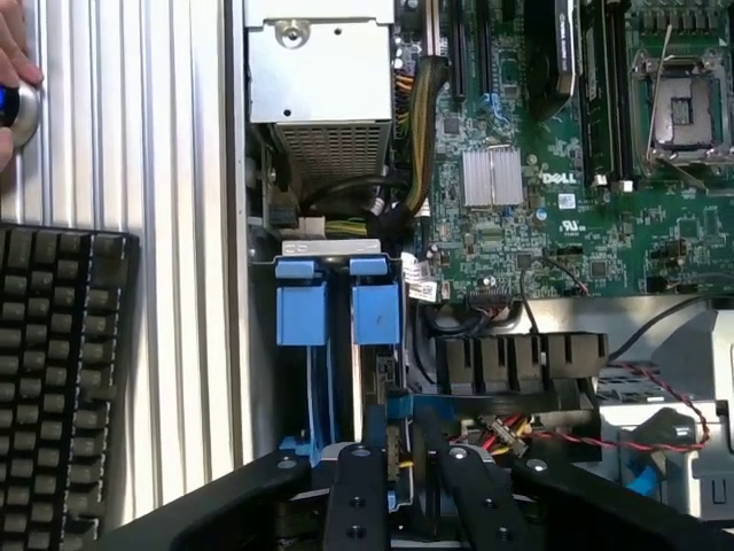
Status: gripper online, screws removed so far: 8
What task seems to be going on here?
A robot gripper seems to be working on the inside of an open desktop computer.
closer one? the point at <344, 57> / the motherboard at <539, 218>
point at <344, 57>
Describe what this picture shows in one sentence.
A black gripper reaches over an open Dell computer case with a green circuit board and blue plastic parts, beside a black keyboard on a ridged, light-coloured surface.
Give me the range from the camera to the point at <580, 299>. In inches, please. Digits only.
14.1
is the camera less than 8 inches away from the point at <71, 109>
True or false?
False
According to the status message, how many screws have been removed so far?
8 screws
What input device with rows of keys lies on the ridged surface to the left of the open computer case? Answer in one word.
Keyboard
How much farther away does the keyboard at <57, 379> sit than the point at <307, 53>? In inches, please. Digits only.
4.7
